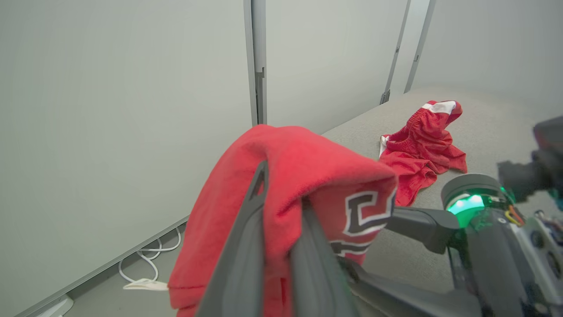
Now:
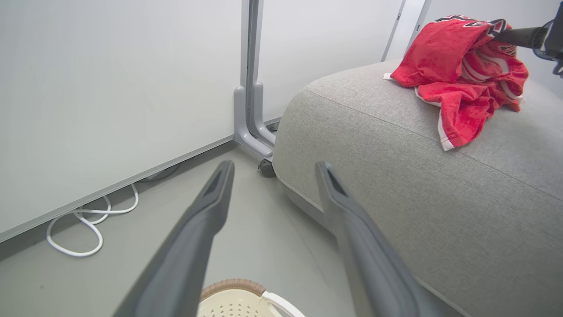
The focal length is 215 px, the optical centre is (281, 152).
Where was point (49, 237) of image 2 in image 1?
[120, 270]
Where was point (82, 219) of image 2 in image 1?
[142, 256]
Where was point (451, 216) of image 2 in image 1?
[398, 261]
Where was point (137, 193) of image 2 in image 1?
[179, 233]
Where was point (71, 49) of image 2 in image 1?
[136, 147]
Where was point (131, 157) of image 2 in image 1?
[176, 209]
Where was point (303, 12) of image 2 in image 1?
[301, 75]
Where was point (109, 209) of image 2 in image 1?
[160, 248]
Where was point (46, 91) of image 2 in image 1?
[122, 176]
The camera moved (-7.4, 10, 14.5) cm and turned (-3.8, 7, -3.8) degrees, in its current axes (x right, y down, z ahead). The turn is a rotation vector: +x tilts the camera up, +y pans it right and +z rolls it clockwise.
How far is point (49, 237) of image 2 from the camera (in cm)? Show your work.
In image 1: (120, 270)
Lens distortion: too large to triangulate
Depth ≈ 44.5 cm
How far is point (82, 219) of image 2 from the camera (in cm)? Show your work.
In image 1: (142, 256)
Lens distortion: too large to triangulate
Depth ≈ 48.4 cm
